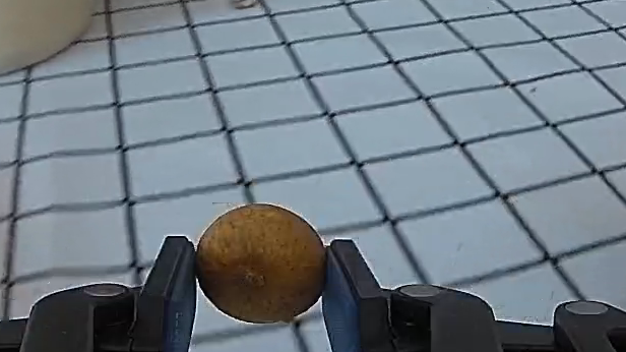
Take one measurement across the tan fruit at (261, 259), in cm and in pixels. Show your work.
Real size ~ 2.3 cm
Opposite edges: (261, 203), (261, 323)
Size in pixels = 323 - 203 = 120 px
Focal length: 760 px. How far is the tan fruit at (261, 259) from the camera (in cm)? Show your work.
Depth = focal length * real size / size in pixels = 760 * 2.3 / 120 = 14.6 cm
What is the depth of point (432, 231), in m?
0.277
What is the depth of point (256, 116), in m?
0.359
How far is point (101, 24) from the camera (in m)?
0.462
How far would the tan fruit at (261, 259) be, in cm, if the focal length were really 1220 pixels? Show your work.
Depth = focal length * real size / size in pixels = 1220 * 2.3 / 120 = 23.4 cm
